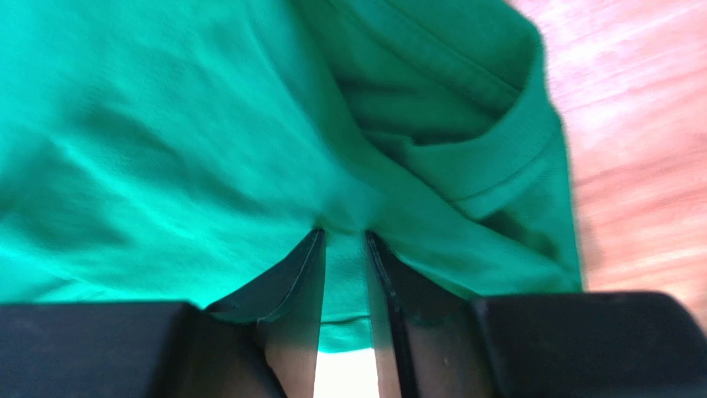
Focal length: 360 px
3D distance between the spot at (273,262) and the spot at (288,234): 21 mm
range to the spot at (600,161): 114 mm
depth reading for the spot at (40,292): 217 mm
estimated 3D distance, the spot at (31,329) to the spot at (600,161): 139 mm
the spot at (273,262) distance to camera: 161 mm
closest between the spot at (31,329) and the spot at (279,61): the spot at (31,329)
